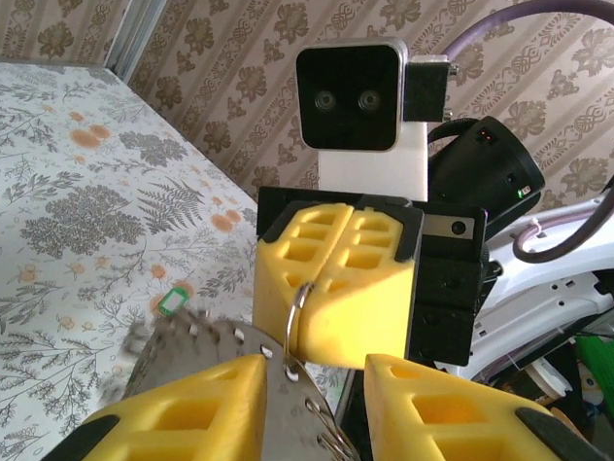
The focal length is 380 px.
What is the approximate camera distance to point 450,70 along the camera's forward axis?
146 mm

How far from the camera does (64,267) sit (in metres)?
0.41

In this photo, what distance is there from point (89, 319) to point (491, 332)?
0.43 m

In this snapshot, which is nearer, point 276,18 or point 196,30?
point 276,18

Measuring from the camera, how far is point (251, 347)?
10.3 centimetres

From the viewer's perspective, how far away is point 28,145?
492mm

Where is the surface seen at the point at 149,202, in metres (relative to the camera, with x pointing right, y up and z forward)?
(-0.234, 0.041, 0.562)

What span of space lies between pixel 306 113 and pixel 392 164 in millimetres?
43

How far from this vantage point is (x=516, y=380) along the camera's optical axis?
768 mm

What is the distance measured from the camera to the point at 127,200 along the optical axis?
21.08 inches

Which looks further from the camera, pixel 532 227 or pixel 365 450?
pixel 365 450

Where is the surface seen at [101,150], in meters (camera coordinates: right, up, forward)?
(-0.314, 0.122, 0.576)

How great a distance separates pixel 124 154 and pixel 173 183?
0.09m

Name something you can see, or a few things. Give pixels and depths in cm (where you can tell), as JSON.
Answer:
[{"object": "green key", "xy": [171, 302], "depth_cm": 46.0}, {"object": "keyring", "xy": [293, 319]}]

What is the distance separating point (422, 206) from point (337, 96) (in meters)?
0.06

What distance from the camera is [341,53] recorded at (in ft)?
0.48

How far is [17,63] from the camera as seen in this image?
0.59 m

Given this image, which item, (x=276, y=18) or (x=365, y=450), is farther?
(x=276, y=18)
